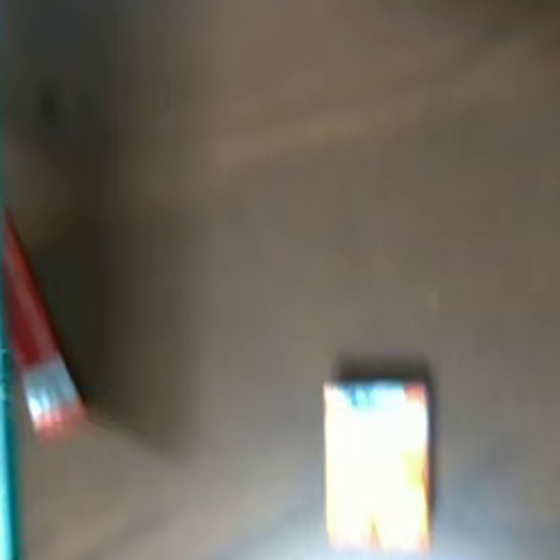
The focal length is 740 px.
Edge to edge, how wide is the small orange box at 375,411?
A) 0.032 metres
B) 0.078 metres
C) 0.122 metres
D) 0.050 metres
D)
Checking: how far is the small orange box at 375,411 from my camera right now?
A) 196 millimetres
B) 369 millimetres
B)
